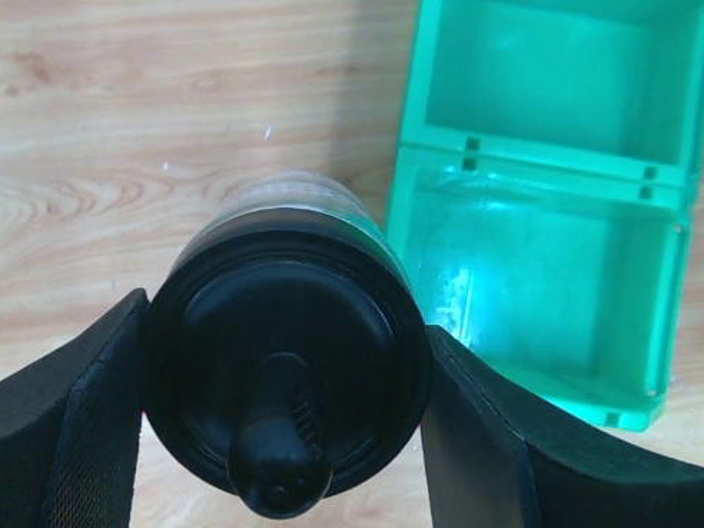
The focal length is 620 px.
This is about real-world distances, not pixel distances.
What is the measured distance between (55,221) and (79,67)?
0.094m

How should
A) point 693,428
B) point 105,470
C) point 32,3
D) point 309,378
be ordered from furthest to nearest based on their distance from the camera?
point 693,428 > point 32,3 > point 309,378 > point 105,470

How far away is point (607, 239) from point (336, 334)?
0.313 metres

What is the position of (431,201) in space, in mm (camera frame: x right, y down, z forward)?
(47, -38, 378)

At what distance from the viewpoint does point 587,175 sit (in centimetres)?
30.9

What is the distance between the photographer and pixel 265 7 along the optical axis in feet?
1.205

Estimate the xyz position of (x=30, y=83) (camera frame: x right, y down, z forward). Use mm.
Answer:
(-194, -109, 354)

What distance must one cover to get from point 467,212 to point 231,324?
0.281 m

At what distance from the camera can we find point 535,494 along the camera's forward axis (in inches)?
2.90

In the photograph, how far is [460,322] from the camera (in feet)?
1.261

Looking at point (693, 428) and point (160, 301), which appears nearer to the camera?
point (160, 301)

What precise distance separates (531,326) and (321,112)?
184 millimetres

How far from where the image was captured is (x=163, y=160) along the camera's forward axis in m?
0.364

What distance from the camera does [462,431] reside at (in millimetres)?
103

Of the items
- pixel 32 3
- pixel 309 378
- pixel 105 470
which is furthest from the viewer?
pixel 32 3

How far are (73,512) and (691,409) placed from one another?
16.62 inches

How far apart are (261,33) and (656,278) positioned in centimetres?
26.8

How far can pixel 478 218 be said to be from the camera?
1.256ft

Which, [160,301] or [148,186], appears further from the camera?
[148,186]

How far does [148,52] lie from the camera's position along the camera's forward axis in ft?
1.184

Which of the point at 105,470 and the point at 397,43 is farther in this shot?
the point at 397,43

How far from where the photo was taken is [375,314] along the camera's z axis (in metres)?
0.123

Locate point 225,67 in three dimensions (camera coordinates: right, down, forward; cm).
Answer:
(-7.7, -11.9, 36.6)
